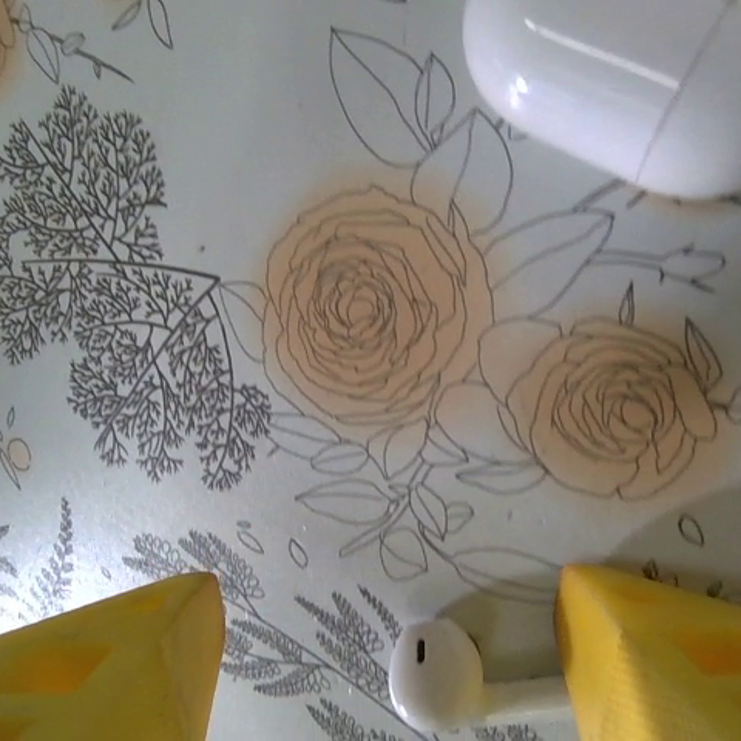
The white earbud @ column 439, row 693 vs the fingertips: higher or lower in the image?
lower

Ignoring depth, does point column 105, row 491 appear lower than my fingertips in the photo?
no

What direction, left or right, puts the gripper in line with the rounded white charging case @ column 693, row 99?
right

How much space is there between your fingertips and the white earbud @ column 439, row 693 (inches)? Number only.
0.7

